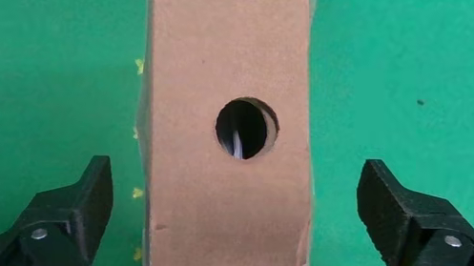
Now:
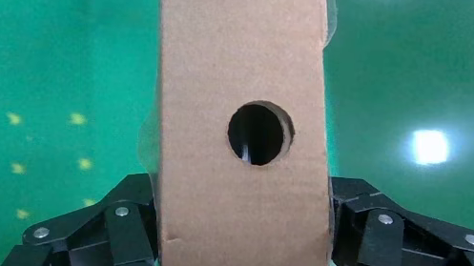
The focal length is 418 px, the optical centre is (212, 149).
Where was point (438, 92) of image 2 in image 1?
out of view
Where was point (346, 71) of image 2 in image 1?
out of view
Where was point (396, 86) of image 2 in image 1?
out of view
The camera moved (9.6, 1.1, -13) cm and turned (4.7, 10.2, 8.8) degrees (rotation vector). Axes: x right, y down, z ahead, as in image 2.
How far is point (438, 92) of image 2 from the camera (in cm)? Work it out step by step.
In image 1: out of view, so can't triangulate
Depth by eye ≈ 66.5 cm
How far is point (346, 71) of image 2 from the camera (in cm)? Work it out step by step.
In image 1: out of view, so can't triangulate
Depth by eye ≈ 63.9 cm
